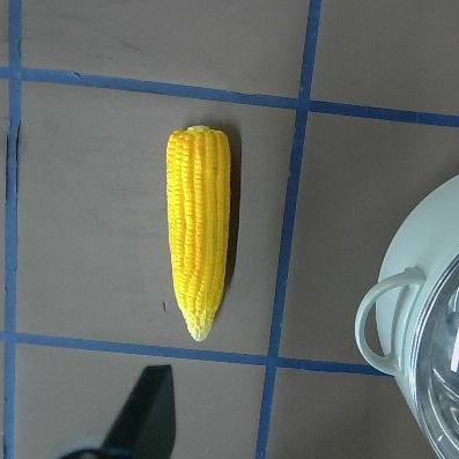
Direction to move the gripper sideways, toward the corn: left.
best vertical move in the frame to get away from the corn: down
